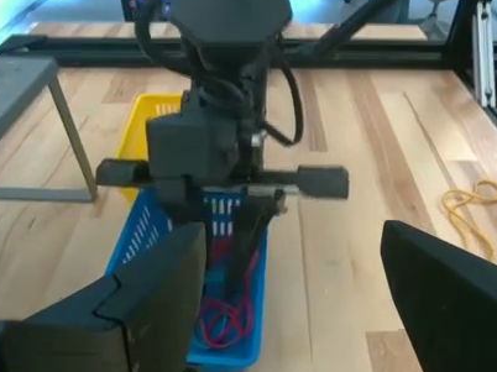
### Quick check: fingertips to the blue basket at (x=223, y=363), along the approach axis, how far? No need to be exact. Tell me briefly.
9 centimeters from the fingertips.

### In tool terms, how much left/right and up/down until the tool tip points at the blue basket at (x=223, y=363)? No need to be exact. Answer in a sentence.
Move 3 centimeters left and 14 centimeters down to align with the blue basket at (x=223, y=363).

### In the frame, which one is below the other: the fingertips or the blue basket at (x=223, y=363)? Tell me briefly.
The blue basket at (x=223, y=363) appears below the fingertips in the frame.

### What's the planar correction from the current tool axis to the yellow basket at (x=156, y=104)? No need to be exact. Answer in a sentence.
It's 14 centimeters left and 3 centimeters down in the gripper's frame.

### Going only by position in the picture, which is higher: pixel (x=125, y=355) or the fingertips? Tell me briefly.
In the picture, the fingertips appear higher than pixel (x=125, y=355).

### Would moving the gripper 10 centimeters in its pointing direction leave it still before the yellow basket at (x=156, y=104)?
Yes

